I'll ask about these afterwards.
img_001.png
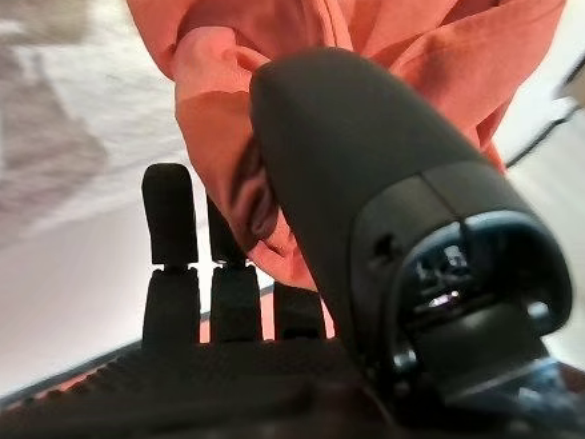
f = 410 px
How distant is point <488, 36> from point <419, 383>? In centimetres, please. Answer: 10.1
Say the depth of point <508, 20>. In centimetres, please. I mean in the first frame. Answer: 11.4
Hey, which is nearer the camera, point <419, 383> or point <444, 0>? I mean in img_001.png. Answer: point <419, 383>
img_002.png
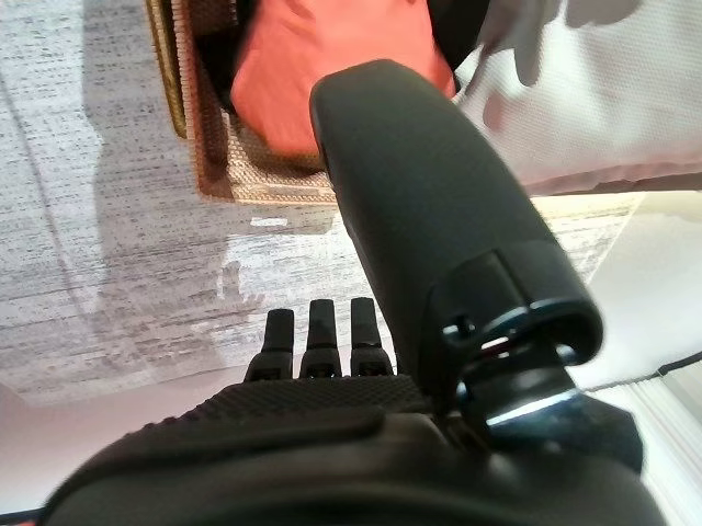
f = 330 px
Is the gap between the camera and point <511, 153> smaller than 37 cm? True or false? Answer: false
